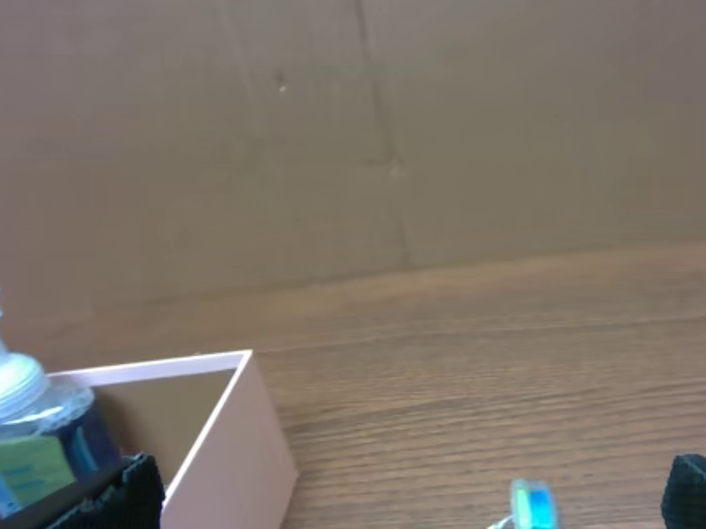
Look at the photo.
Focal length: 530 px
How far is it, along the gripper's heading, from the fingertips to the bottle at (26, 443)? (in centimetres) A rough figure will do. Answer in a sentence.
=> The forward offset of the bottle at (26, 443) from the gripper's fingertips along the tool axis is 16 cm.
Tell me which way, left or right, the TCP should go for the bottle at (26, 443). Answer in a sentence.
=> With respect to the fingers, the bottle at (26, 443) is located on the left.
